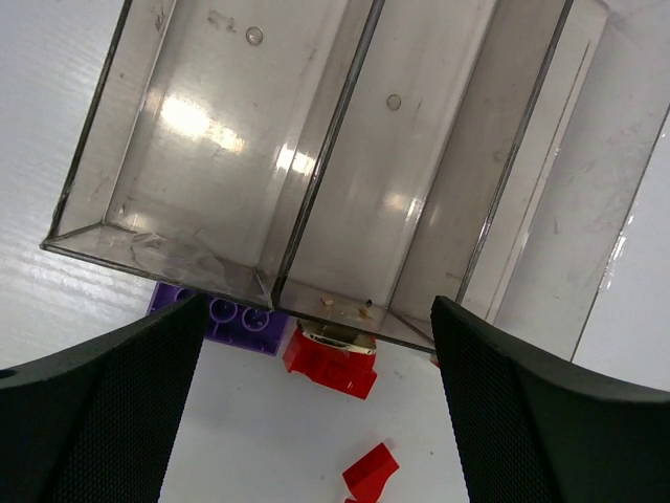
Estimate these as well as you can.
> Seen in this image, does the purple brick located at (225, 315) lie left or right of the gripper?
left
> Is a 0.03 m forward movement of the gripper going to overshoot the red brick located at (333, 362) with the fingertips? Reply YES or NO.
YES
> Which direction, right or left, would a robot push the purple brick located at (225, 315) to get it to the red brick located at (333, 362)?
right
